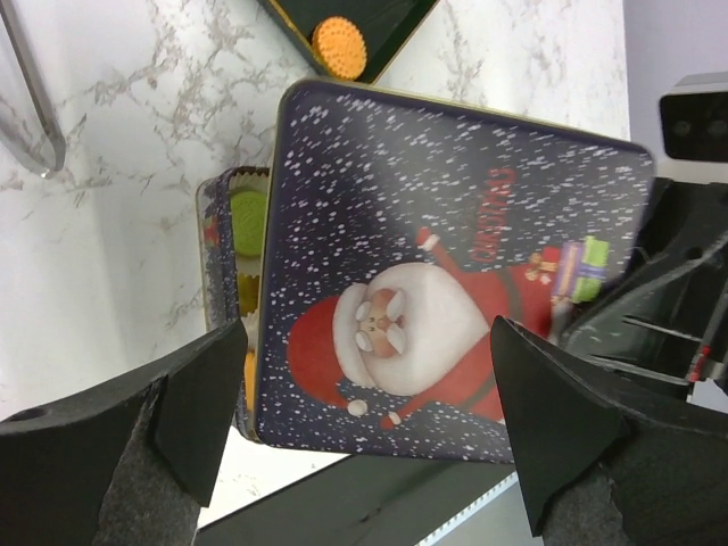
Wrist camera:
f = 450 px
Quick one: lateral offset from the jaws to the dark tray at [388, 23]?
Right 0.018 metres
Could you tell me how far to the left or right the orange cookie at [339, 46] is from the fingers?
A) left 0.022 metres
B) right 0.022 metres
A
how much further forward from fingertips to the orange cookie at [339, 46]
A) 0.278 metres
B) 0.126 metres
A
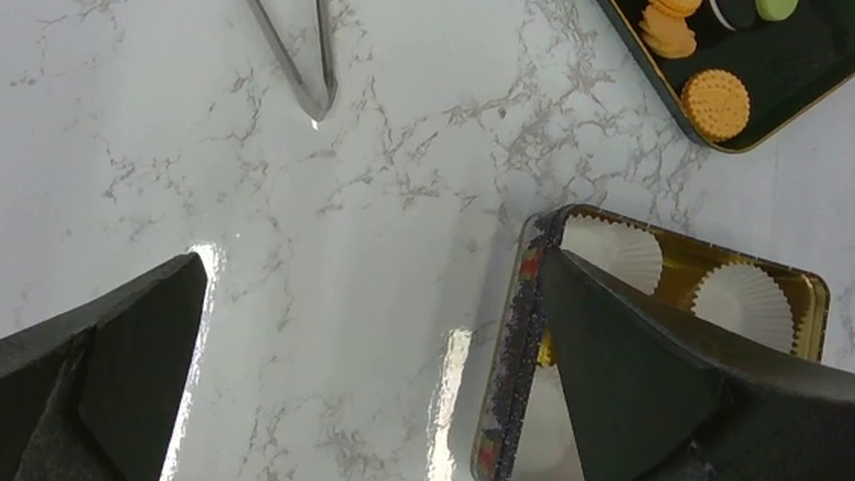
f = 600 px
Quick one: lateral offset from the jaws to the black gold-rimmed tray at [791, 61]?
A) left 0.297 metres
B) right 0.297 metres
B
Could you tell me how far to the left or right the dark gold-rimmed tray at [691, 259] is from the fingers?
A) left 0.190 metres
B) right 0.190 metres
B
how much further forward from fingertips to the black gold-rimmed tray at [791, 61]
A) 0.409 metres
B) 0.103 metres
C) 0.163 metres
D) 0.258 metres
D
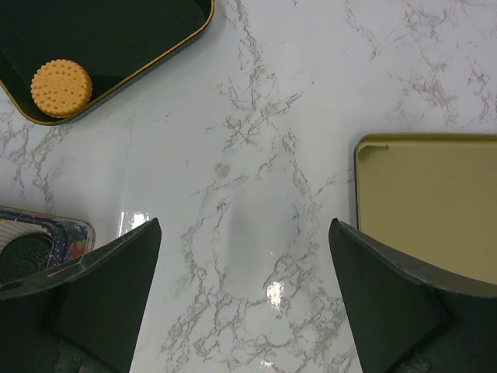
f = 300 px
Quick one: lateral offset from the jaws to the dark tray at [119, 39]?
A) right 0.109 metres
B) left 0.109 metres
B
Could you tell me how far to the left or right the orange cookie at [60, 85] is from the fingers?
A) right 0.149 metres
B) left 0.149 metres
B
how much further forward from fingertips to the orange cookie at [60, 85]
A) 0.832 metres
B) 0.462 metres
C) 0.143 metres
D) 0.257 metres
C
